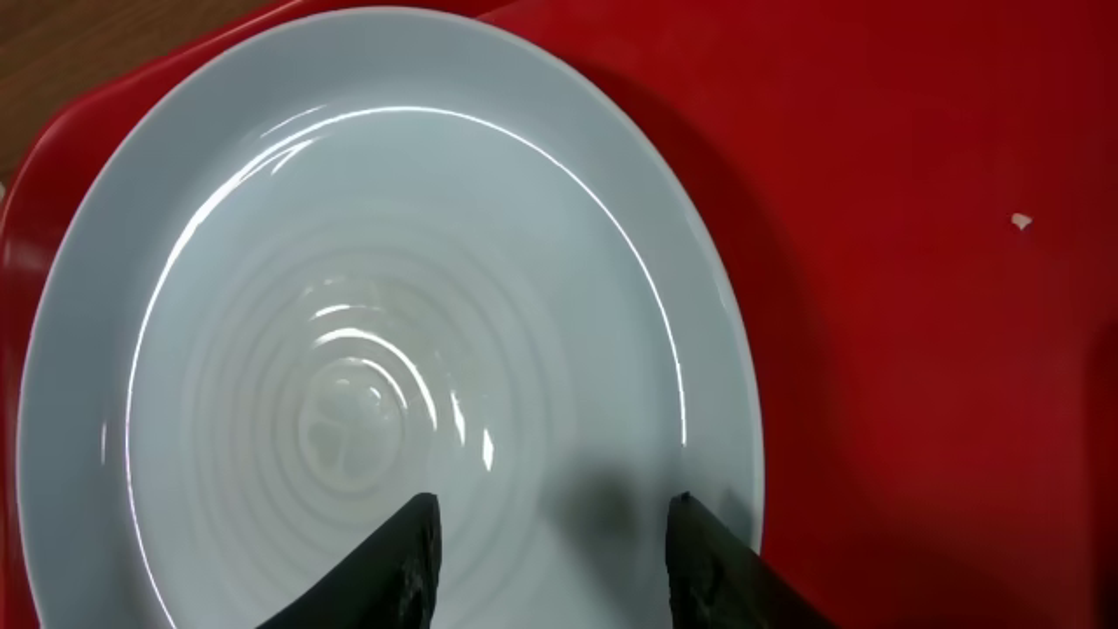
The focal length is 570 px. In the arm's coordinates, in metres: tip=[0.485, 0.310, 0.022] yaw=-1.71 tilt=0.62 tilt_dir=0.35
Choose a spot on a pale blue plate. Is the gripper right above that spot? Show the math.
Pale blue plate: pixel (350, 350)
Where the gripper would land: (579, 501)
Gap right in the image ≈ -0.057 m
Gap up in the image ≈ 0.030 m
Image right, in the arm's axes = (cos(yaw), sin(yaw)) = (cos(-1.71), sin(-1.71)) = (-0.139, -0.990)
Image up, in the arm's axes = (-sin(yaw), cos(yaw)) = (0.990, -0.139)
Move = gap right · image right + gap up · image up = -0.057 · (-0.139, -0.990) + 0.030 · (0.990, -0.139) = (0.038, 0.052) m
New position = tip + move = (0.485, 0.310) + (0.038, 0.052) = (0.523, 0.362) m
Length of the move = √(0.038² + 0.052²) = 0.064 m
Lined up (within 0.02 m)? 0.064 ≥ 0.02, so no
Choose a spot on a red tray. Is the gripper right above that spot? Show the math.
Red tray: pixel (909, 262)
Where the gripper would land: (579, 501)
Gap right in the image ≈ 0.061 m
Gap up in the image ≈ 0.046 m
Image right, in the arm's axes = (cos(yaw), sin(yaw)) = (cos(-1.71), sin(-1.71)) = (-0.139, -0.990)
Image up, in the arm's axes = (-sin(yaw), cos(yaw)) = (0.990, -0.139)
Move = gap right · image right + gap up · image up = 0.061 · (-0.139, -0.990) + 0.046 · (0.990, -0.139) = (0.037, -0.067) m
New position = tip + move = (0.485, 0.310) + (0.037, -0.067) = (0.522, 0.243) m
Length of the move = √(0.037² + (-0.067)²) = 0.077 m
Lined up (within 0.02 m)? 0.077 ≥ 0.02, so no
